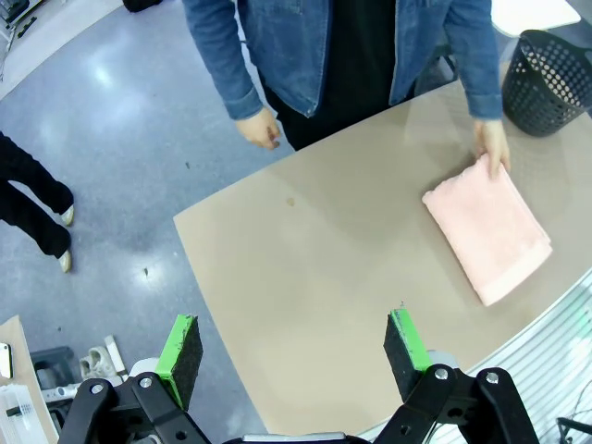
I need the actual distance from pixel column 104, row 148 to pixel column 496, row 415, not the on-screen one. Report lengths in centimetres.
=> 229.7 centimetres
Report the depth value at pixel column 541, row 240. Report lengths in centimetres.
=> 57.5 centimetres
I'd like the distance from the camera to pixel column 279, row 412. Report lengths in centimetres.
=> 61.0 centimetres
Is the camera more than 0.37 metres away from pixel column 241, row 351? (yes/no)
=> yes
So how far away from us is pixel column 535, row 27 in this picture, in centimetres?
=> 81.5 centimetres
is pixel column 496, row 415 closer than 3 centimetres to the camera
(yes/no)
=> no
